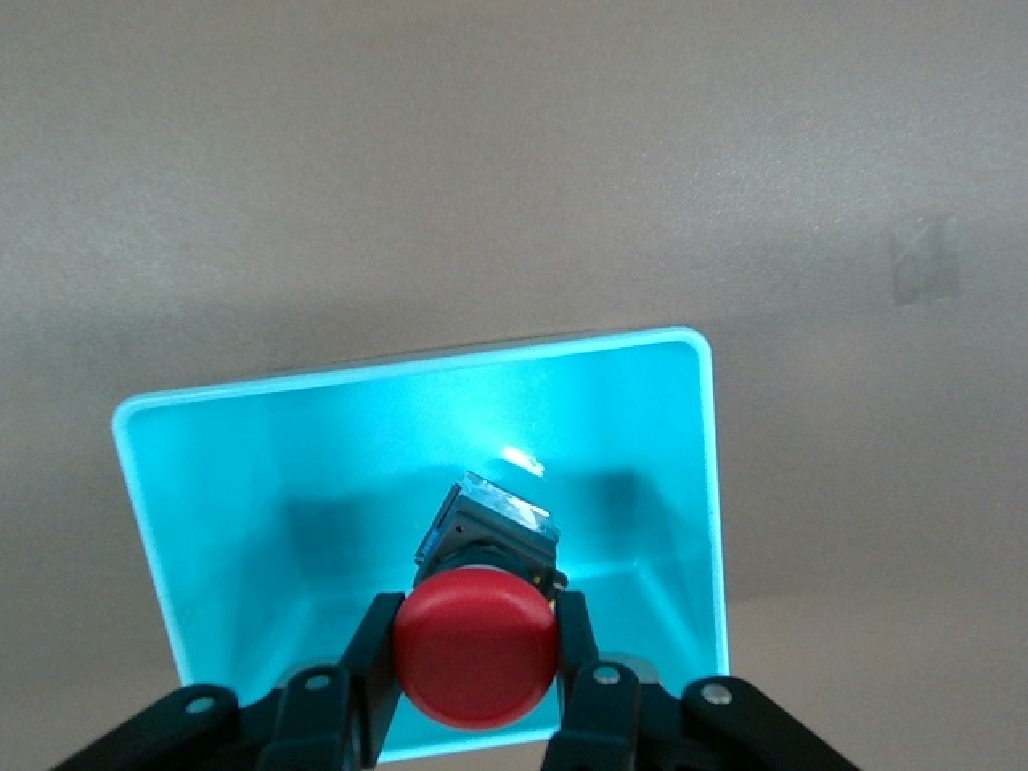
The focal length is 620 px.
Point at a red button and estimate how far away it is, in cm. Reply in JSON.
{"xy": [476, 630], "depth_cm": 14.2}
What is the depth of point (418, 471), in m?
0.22
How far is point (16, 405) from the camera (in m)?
0.21
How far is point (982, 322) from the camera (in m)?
0.23
